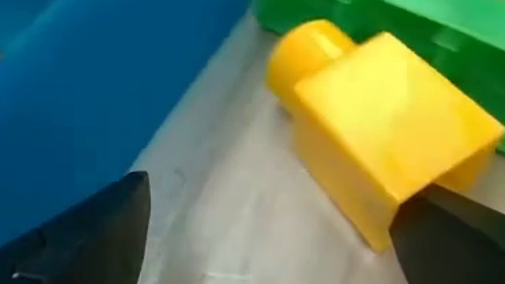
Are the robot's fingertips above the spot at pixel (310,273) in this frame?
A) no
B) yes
B
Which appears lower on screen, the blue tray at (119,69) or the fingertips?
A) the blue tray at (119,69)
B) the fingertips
B
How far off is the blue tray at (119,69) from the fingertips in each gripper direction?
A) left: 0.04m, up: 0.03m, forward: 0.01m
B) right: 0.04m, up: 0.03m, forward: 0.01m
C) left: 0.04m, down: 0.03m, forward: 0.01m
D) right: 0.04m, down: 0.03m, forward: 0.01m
A
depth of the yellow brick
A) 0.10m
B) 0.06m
A
